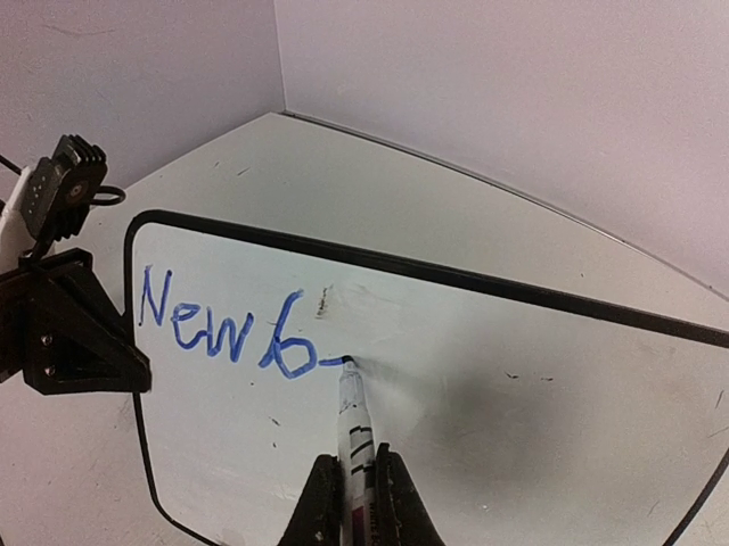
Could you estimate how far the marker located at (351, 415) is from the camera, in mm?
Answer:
108 mm
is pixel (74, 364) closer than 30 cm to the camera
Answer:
yep
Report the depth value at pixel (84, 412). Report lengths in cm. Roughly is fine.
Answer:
30 cm
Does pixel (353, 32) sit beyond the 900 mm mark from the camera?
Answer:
nope
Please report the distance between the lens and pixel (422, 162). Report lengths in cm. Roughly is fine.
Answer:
58 cm
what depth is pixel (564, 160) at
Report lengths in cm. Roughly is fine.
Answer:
48 cm
